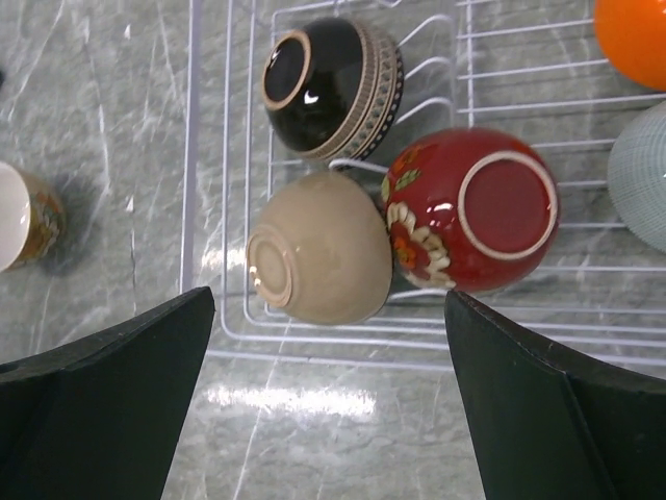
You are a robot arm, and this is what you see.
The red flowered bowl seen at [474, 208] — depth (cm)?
The red flowered bowl seen at [474, 208] sits about 22.1 centimeters away.

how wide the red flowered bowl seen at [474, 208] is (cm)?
Just about 9.7 centimeters.

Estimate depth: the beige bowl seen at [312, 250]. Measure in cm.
Approximately 24.4 centimeters.

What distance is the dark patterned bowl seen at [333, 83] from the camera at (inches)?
10.2 inches from the camera.

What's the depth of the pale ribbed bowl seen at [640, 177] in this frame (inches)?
Roughly 10.1 inches from the viewpoint.

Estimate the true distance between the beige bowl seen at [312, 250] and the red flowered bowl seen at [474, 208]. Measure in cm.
Approximately 9.4 centimeters.

